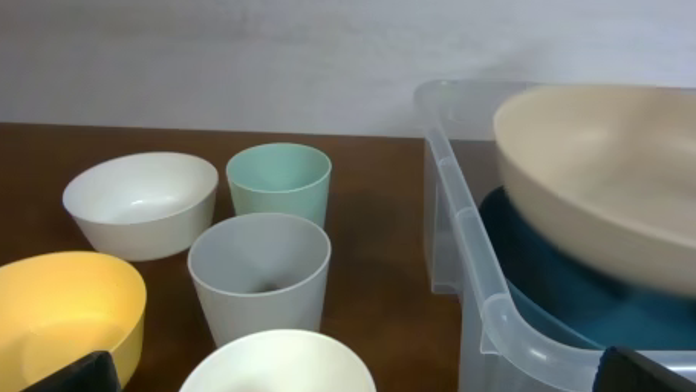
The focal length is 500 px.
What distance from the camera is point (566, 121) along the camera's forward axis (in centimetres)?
33.9

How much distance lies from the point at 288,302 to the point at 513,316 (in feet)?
0.42

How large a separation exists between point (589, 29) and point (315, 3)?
12.37 inches

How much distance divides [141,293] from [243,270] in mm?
60

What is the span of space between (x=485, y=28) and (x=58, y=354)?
0.51 metres

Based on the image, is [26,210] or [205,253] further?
[26,210]

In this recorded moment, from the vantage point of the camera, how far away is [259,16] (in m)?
0.57

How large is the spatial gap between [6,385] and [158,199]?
0.20 m

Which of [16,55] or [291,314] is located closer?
[291,314]

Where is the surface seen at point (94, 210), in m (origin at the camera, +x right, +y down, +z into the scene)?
(-0.213, 0.012, 0.424)

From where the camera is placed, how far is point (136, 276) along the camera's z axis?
310mm

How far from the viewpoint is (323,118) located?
63.1 cm

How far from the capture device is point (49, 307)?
0.33 m

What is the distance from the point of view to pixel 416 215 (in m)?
0.47

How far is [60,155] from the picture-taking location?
57.7cm

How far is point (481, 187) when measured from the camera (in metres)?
0.41

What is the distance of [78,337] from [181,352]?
68mm

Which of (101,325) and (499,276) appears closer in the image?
(499,276)

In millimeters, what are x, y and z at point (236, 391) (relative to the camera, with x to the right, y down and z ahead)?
(-49, 86, 219)

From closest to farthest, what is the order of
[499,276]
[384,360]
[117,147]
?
[499,276], [384,360], [117,147]

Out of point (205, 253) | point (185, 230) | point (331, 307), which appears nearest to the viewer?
point (205, 253)

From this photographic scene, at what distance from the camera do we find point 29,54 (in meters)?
0.61

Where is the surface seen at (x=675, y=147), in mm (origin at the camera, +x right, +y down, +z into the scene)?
(227, -33, 334)
